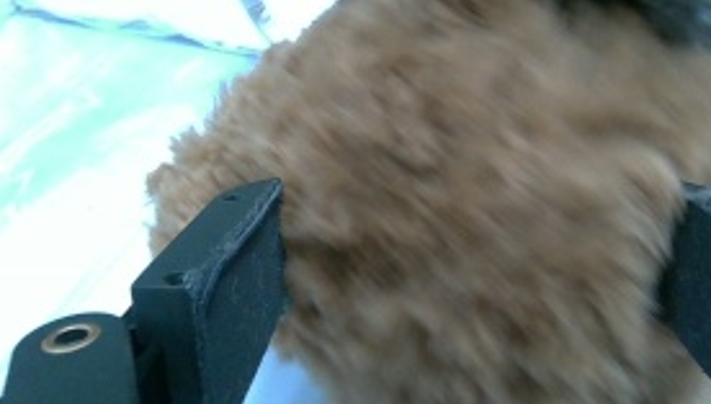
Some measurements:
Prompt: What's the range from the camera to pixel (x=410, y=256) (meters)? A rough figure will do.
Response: 0.09 m

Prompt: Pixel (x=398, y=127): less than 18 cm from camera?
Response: Yes

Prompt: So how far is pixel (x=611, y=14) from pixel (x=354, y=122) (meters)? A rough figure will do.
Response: 0.05 m

